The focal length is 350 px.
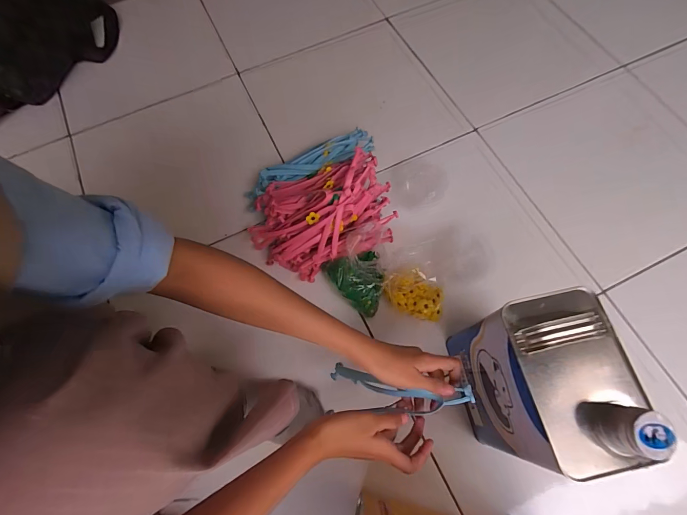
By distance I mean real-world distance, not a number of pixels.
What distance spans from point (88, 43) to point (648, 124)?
124.6 centimetres

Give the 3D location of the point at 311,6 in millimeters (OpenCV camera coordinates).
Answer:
(-89, -701, 968)

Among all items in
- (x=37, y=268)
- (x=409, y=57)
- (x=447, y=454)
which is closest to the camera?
(x=37, y=268)

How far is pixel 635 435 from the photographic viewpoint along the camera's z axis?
0.292 m

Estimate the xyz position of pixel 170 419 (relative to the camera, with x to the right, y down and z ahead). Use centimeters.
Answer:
(-10.1, 9.5, 20.3)

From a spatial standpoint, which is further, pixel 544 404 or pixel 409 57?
pixel 409 57

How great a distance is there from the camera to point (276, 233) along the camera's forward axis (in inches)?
23.45

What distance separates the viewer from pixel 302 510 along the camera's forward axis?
0.535m

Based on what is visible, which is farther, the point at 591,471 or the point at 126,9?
the point at 126,9

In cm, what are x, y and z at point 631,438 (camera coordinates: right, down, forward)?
(24.5, 15.4, 29.5)

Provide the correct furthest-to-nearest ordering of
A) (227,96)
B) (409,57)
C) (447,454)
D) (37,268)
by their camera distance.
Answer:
1. (409,57)
2. (227,96)
3. (447,454)
4. (37,268)

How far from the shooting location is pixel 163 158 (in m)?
0.738

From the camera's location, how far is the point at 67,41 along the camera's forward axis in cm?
74.2

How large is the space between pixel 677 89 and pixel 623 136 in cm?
21.8

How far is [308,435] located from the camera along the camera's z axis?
0.343 m

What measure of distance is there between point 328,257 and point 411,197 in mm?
202

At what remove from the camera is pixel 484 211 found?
75.3 cm

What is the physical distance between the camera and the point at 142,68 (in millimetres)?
883

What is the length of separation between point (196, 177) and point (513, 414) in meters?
0.721

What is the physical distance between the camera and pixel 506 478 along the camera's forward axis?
487 millimetres

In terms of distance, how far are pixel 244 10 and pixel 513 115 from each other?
31.34 inches

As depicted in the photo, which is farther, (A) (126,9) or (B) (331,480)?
(A) (126,9)

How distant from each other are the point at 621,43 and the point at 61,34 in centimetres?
140.7
